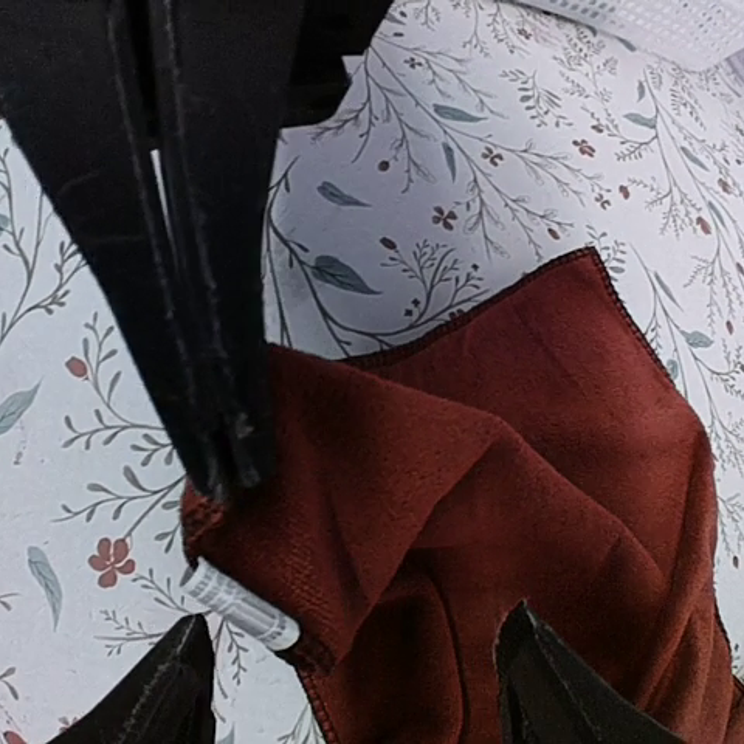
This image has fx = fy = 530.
Your fingertips get to the white care label at x=211, y=588 if you move the hand 2.5 centimetres left, 1.6 centimetres up and 0.2 centimetres back.
Your fingertips get to the towel at x=403, y=530 if you move the hand 1.2 centimetres right, 0.1 centimetres up and 3.1 centimetres forward.
